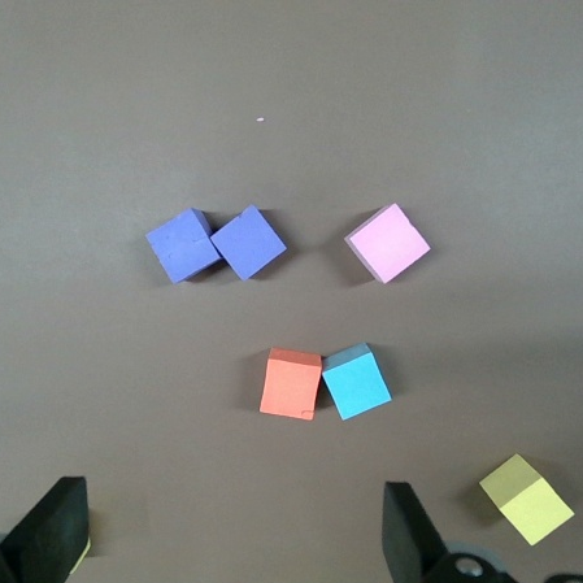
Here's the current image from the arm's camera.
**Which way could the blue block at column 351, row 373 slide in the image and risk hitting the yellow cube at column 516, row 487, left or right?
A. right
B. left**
A

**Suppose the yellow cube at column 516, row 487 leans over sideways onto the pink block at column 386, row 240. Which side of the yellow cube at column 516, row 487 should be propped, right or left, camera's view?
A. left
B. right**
A

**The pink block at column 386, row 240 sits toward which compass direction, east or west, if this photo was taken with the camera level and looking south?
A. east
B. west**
B

